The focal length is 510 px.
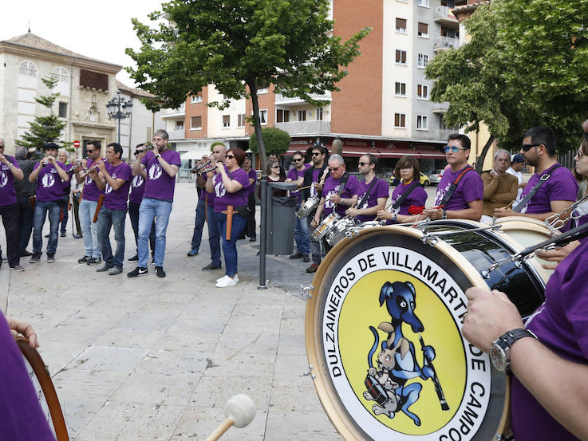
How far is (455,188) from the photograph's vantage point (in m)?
4.90

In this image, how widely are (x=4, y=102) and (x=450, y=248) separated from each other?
193 feet

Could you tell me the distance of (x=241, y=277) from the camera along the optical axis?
7.86m

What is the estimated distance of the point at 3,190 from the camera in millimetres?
8291

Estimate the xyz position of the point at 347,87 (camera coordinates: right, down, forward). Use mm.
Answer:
(4358, -10834, 41429)

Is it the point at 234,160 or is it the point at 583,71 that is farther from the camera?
the point at 583,71

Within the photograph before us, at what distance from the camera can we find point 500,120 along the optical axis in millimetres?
27536

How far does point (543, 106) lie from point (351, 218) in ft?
46.1

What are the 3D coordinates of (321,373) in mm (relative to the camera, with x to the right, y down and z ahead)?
(133, 746, 2487)

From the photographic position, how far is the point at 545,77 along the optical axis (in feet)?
52.2

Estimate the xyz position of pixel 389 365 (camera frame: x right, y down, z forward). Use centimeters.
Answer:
(39, 60, 208)

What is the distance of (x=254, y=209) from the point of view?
9289 millimetres

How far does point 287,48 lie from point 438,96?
21.2 meters

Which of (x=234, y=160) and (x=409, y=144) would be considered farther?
(x=409, y=144)

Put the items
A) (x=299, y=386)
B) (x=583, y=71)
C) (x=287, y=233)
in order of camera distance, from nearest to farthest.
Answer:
(x=299, y=386), (x=287, y=233), (x=583, y=71)

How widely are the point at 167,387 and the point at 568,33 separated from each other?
1692cm

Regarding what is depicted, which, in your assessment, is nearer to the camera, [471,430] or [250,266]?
[471,430]

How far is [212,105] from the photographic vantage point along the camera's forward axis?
14.8 metres

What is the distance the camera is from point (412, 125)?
4504 centimetres

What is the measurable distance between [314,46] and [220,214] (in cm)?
706

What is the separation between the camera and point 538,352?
122cm

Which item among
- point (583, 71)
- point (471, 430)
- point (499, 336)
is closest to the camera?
point (499, 336)

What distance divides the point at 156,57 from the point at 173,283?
6715mm
